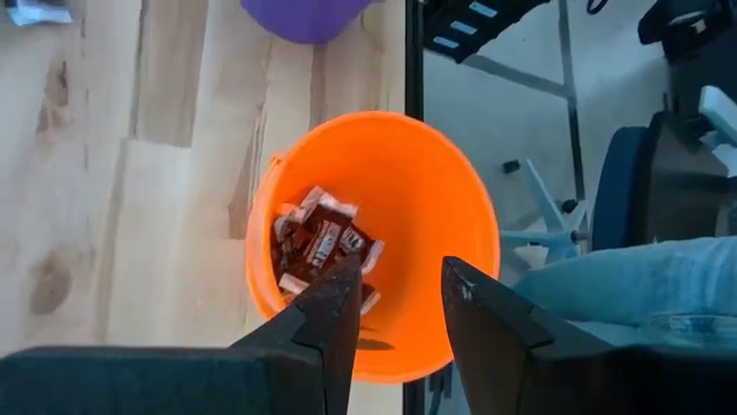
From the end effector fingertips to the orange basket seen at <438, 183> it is 14.5 cm.
